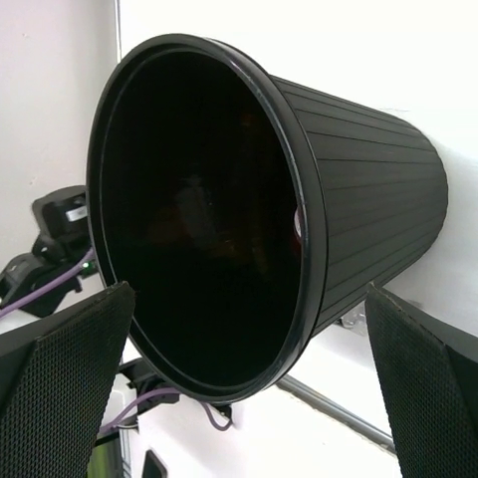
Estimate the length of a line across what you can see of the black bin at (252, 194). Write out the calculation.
True size ≈ 22.2 cm
Edge pixels: (123, 59), (342, 313)
Size in the image = √((342 − 123)² + (313 − 59)²) = 335 px
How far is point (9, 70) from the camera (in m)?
0.696
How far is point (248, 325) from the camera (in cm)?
34.7
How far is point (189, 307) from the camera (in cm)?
35.8
